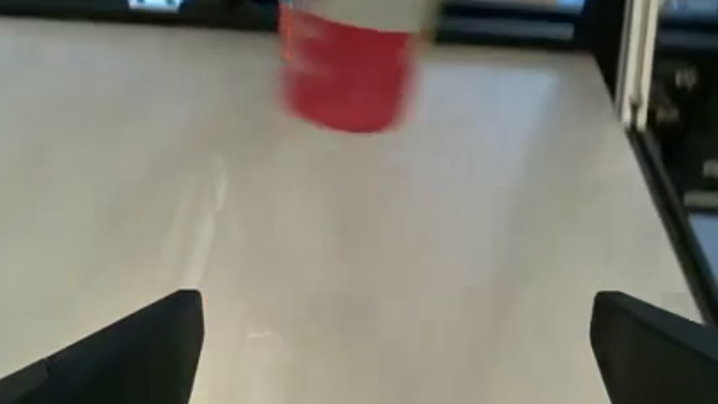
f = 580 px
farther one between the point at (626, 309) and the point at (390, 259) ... the point at (390, 259)
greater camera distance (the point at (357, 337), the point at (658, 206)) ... the point at (658, 206)
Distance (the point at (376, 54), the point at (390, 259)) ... 5.9 in
